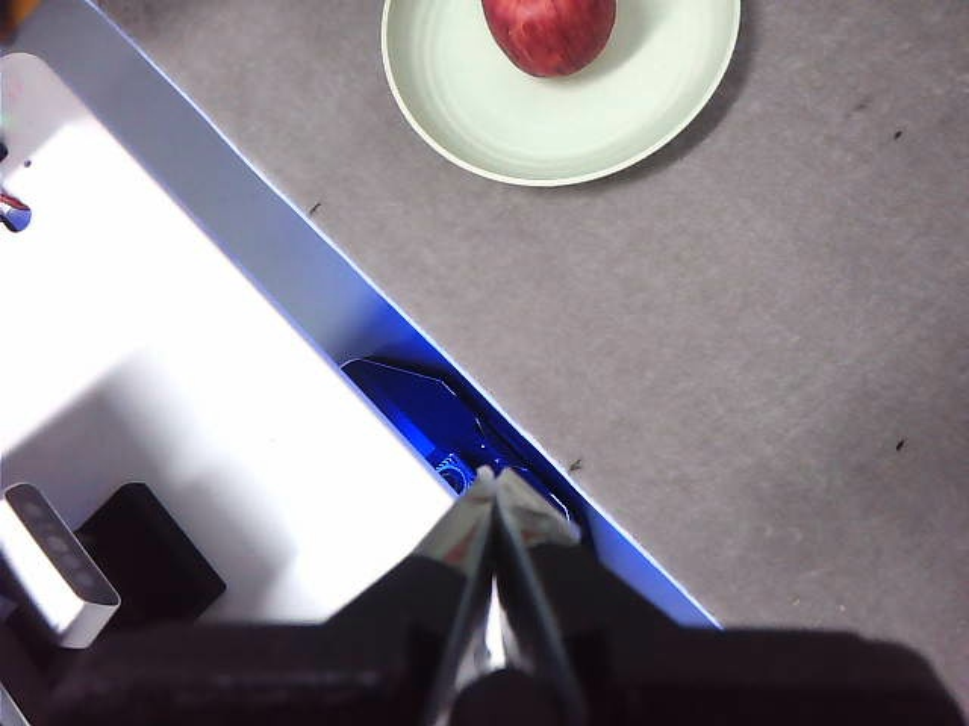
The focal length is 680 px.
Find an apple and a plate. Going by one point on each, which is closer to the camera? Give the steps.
Apple: pixel (548, 29), depth ≈ 34.9 cm
Plate: pixel (501, 115), depth ≈ 40.7 cm
Comparison: 34.9 < 40.7
Closer to the camera: apple
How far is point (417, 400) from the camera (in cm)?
101.9
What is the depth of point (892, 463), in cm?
34.7
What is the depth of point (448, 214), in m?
0.41
